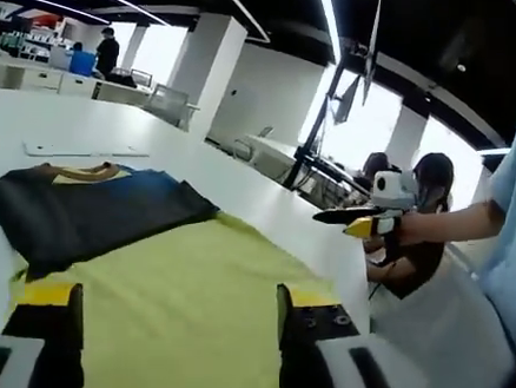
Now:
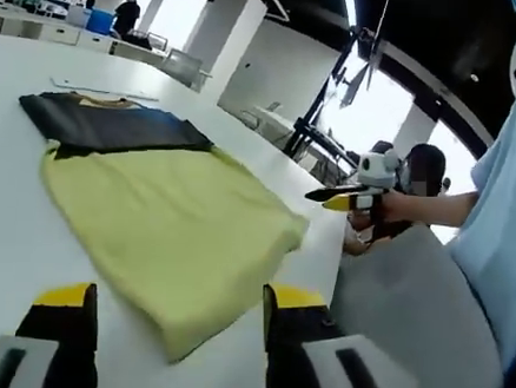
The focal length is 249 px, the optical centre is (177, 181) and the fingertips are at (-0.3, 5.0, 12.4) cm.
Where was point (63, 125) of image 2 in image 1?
[33, 228]
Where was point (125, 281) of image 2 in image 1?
out of view
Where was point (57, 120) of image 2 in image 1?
[26, 220]
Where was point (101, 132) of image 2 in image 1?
[83, 228]
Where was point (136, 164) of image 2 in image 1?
[128, 265]
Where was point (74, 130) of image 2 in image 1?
[48, 232]
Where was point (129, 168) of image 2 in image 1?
[119, 274]
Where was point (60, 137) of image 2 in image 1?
[30, 250]
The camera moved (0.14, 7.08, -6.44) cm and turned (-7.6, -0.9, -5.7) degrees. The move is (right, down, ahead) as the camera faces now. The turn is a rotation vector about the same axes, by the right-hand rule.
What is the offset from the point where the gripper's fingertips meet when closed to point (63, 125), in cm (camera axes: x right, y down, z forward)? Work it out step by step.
In image 1: (33, 228)
Lens distortion: too large to triangulate
Depth by eye ≈ 29.0 cm
Right of the camera ≈ -14.8 cm
Down from the camera ≈ -7.2 cm
Offset = (right, down, depth) - fingertips = (-14.8, -7.2, 29.0) - (-0.3, 5.0, 12.4) = (-14.5, -12.2, 16.6) cm
If I closed now, would that point be between the fingertips? no
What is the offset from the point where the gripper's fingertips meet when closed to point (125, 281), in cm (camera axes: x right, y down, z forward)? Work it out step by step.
In image 1: out of view, so can't triangulate
Depth by eye ≈ 16.7 cm
Right of the camera ≈ -3.8 cm
Down from the camera ≈ 7.2 cm
Offset = (right, down, depth) - fingertips = (-3.8, 7.2, 16.7) - (-0.3, 5.0, 12.4) = (-3.5, 2.2, 4.3) cm
If I closed now, would that point be between the fingertips? no
